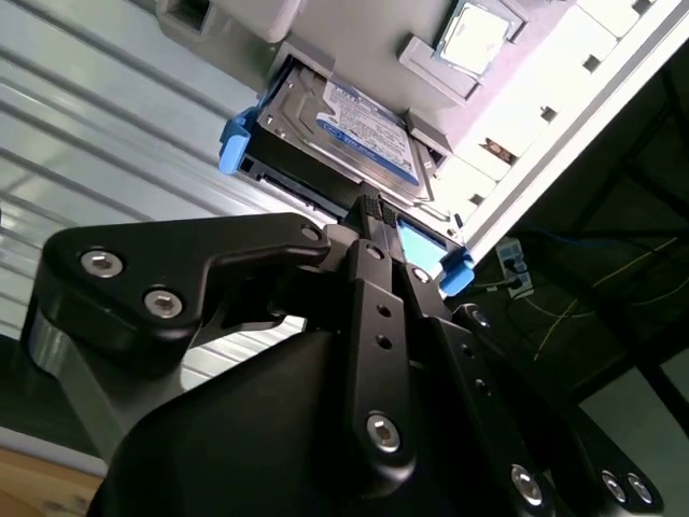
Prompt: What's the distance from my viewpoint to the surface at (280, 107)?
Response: 7 in.

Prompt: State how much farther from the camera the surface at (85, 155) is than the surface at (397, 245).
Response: 8 in.

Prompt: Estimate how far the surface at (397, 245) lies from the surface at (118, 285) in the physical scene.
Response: 4 in.

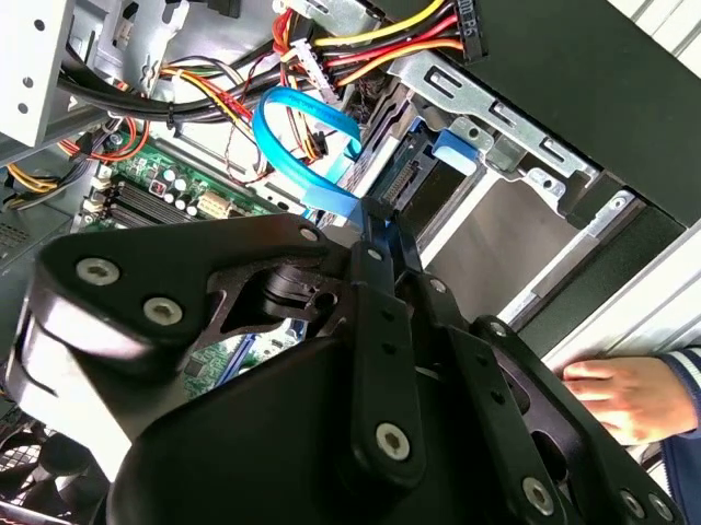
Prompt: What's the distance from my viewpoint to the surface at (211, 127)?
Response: 12 in.

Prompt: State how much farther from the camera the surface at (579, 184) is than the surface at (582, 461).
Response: 3 in.

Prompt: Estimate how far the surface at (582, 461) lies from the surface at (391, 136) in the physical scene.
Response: 5 in.

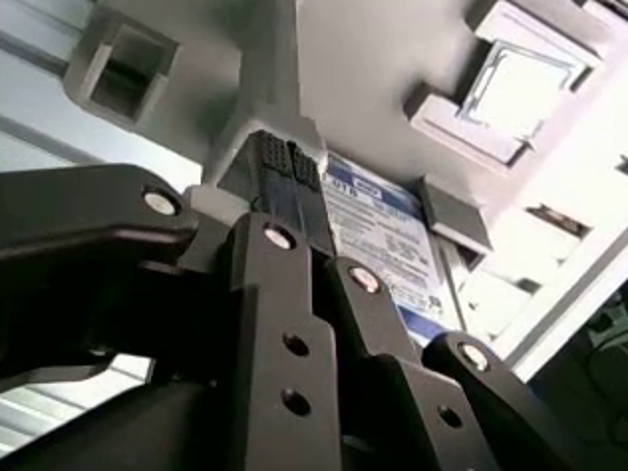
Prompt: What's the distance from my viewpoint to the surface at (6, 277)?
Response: 3 in.

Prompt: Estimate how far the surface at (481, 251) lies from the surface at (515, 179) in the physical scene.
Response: 2 in.

